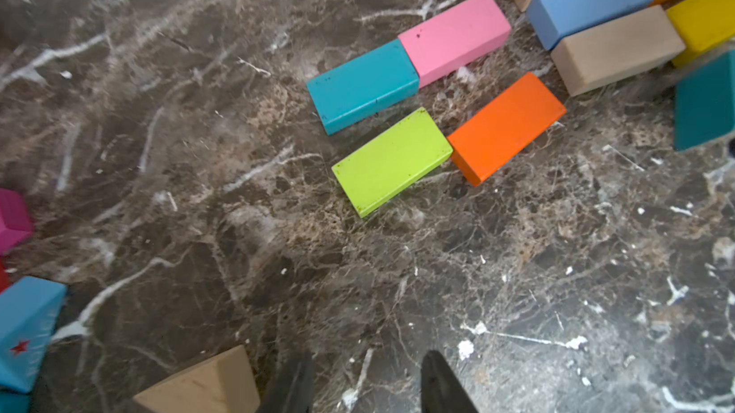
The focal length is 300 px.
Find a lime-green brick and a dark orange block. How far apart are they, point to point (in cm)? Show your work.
Lime-green brick: at (408, 150), depth ≈ 16.3 cm
Dark orange block: at (524, 110), depth ≈ 16.3 cm
Offset in the image plane ≈ 6.7 cm
Depth offset = 16.3 − 16.3 = 0.0 cm
Total distance = √(offset in the image plane² + depth offset²) = √(6.7² + 0.0²) = 6.7 cm
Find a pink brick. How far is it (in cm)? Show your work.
Location: (471, 30)
Edge pixels: (411, 60), (503, 13)
Apparent size = √((503 − 411)² + (60 − 13)²) = 103 px
Real size ≈ 6.0 cm
Distance from the camera = focal length × real size / apparent size = 300 × 6.0 / 103 = 17.5 cm
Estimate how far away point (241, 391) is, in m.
0.144
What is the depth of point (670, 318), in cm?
15.3
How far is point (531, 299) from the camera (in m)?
0.158
